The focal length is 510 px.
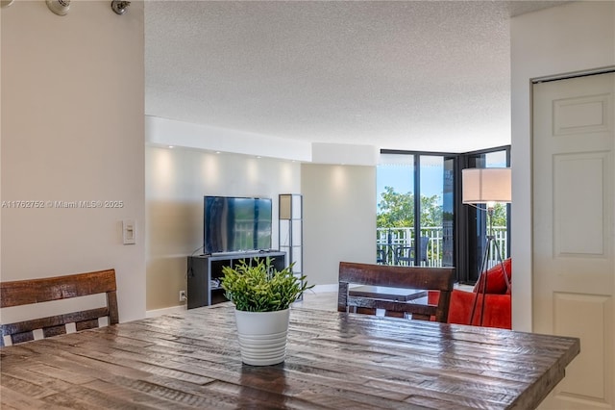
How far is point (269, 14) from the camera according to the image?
2.87 meters

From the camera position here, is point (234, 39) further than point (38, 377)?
Yes

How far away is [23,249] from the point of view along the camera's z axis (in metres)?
2.17

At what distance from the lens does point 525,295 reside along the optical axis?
9.57 ft

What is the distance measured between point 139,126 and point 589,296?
8.34 feet

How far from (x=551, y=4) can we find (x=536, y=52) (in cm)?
26

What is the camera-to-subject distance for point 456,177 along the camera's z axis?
29.4ft

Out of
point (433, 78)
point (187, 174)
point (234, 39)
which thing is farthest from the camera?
point (187, 174)

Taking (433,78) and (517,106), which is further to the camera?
(433,78)

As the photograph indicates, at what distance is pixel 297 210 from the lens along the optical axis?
7.74 meters

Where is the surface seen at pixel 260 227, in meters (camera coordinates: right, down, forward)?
(-0.65, 0.31, 7.07)

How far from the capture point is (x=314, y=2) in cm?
269

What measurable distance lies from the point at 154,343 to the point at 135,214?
120 cm

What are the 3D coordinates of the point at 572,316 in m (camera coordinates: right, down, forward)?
(1.44, 0.60, 2.77)

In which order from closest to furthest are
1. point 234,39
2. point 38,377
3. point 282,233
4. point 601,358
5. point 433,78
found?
point 38,377
point 601,358
point 234,39
point 433,78
point 282,233

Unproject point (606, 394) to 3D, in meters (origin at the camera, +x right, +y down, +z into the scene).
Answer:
(1.57, 0.99, 2.66)

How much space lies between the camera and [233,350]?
143 cm

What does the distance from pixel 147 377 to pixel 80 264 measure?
1.37 m

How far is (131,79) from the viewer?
261 centimetres

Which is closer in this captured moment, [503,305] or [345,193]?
[503,305]

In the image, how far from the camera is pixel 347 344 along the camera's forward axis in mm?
1510

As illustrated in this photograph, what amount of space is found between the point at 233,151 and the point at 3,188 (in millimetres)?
4709

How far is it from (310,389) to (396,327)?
2.20 ft
